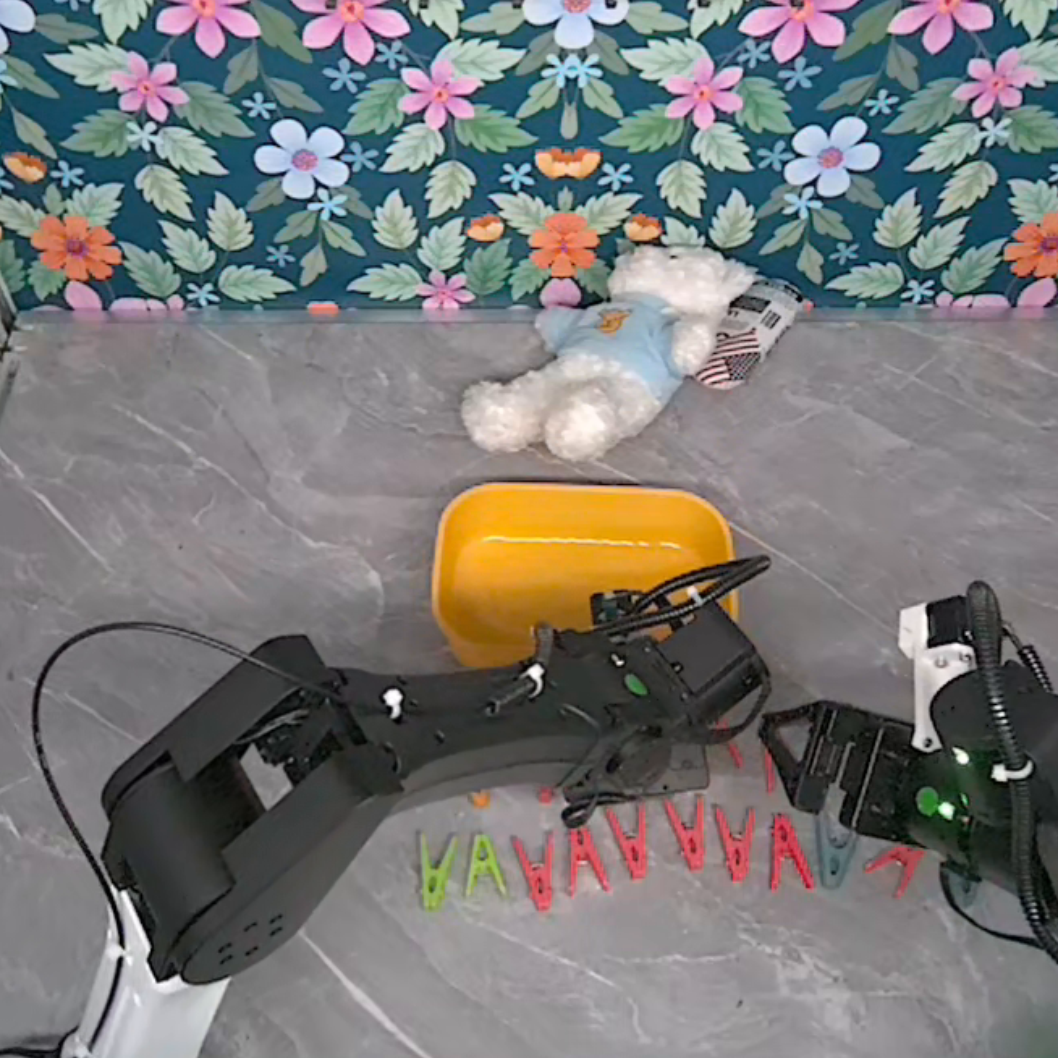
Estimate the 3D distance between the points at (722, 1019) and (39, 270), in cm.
93.9
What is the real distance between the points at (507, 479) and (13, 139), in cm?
55.8
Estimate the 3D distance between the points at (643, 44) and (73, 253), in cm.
60.6
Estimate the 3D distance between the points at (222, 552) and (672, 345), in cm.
44.1
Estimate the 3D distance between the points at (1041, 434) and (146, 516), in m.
0.843
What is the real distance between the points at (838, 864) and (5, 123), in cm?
94.5
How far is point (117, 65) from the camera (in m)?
1.036
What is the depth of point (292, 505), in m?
1.086
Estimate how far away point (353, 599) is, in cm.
102.1
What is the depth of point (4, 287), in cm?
123.9
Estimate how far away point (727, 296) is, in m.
1.134
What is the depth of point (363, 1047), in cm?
80.2
